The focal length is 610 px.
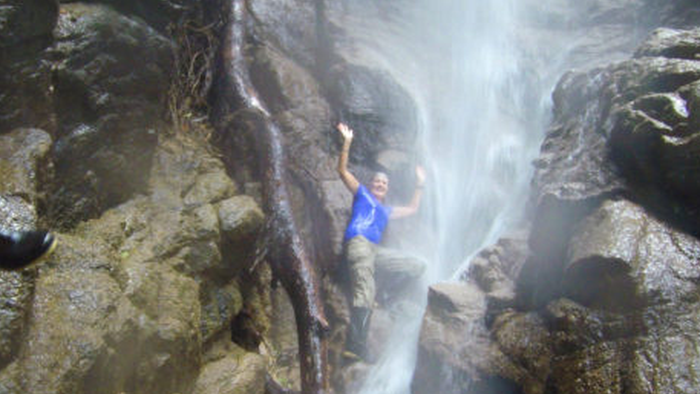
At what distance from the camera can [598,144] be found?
17.7ft

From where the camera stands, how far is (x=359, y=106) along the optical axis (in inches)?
309

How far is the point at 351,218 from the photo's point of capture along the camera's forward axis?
22.8 ft

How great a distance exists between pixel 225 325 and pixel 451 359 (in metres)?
1.95

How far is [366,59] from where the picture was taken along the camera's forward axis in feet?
27.2

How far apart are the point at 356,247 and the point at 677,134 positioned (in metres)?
3.17

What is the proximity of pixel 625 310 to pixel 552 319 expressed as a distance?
1.77 ft

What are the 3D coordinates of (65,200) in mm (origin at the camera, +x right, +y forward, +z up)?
(-2081, 4296, -24)

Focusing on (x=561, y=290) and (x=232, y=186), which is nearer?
(x=561, y=290)

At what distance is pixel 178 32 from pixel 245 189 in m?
2.20

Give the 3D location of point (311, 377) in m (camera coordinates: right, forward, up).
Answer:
(-0.34, 5.14, -1.56)

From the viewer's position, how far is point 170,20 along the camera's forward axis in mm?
5652

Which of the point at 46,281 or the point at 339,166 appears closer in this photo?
the point at 46,281

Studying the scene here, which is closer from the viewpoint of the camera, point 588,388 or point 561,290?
point 588,388

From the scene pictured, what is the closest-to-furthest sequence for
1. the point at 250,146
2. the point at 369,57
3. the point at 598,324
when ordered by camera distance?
the point at 598,324
the point at 250,146
the point at 369,57

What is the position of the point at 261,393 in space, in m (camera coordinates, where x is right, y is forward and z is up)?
(-0.75, 4.96, -1.65)

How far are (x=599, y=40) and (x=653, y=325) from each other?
6.22m

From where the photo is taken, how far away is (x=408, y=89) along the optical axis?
8.20 metres

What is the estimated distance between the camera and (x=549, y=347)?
4398 mm

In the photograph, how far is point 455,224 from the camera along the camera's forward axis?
25.0 ft

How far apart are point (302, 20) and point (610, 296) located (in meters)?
5.94

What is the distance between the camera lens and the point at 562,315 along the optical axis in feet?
14.4

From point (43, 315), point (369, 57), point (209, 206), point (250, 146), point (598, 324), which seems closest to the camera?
point (43, 315)
